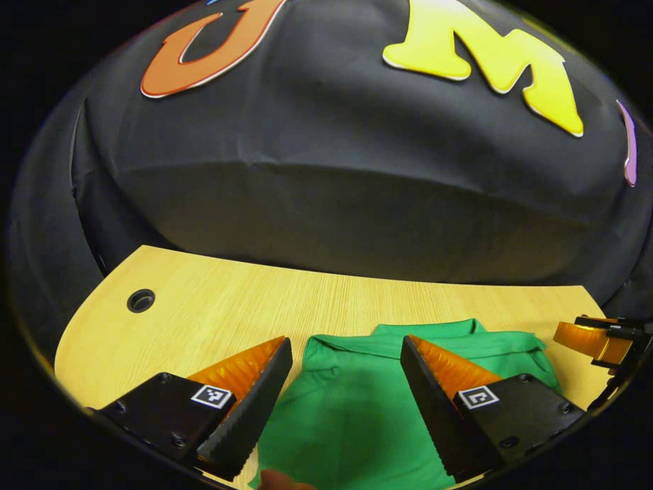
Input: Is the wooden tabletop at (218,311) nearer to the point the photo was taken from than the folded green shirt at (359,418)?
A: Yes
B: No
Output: B: No
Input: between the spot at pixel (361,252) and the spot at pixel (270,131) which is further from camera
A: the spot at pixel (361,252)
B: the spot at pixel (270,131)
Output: A: the spot at pixel (361,252)
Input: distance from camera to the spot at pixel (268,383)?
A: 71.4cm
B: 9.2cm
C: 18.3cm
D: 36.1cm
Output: B: 9.2cm
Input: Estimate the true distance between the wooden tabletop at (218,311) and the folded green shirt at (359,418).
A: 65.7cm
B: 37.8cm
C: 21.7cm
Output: C: 21.7cm
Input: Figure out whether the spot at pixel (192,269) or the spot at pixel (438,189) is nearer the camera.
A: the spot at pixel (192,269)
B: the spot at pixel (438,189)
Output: B: the spot at pixel (438,189)
